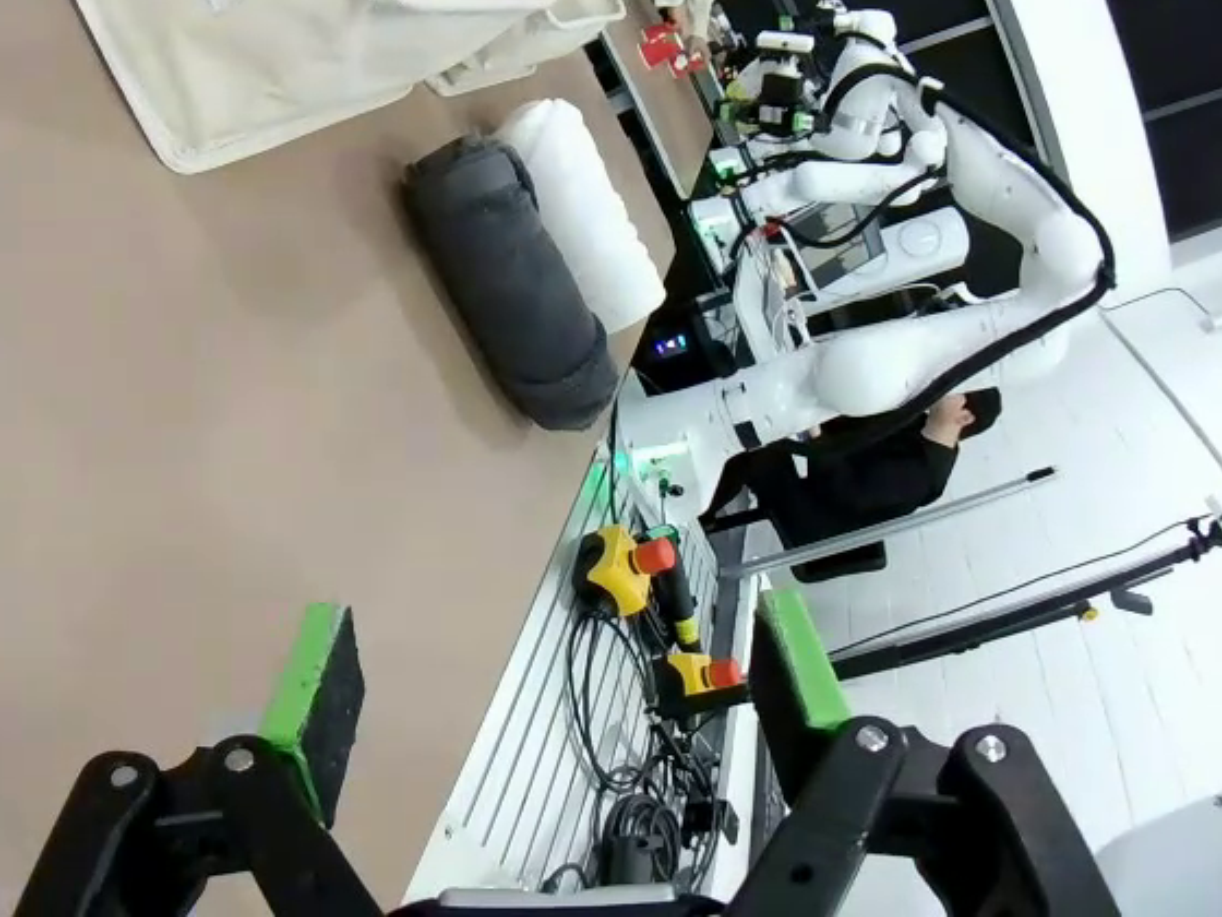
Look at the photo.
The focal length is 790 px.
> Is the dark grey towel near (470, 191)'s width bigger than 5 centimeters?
yes
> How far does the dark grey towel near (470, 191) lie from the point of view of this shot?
47.4 centimeters
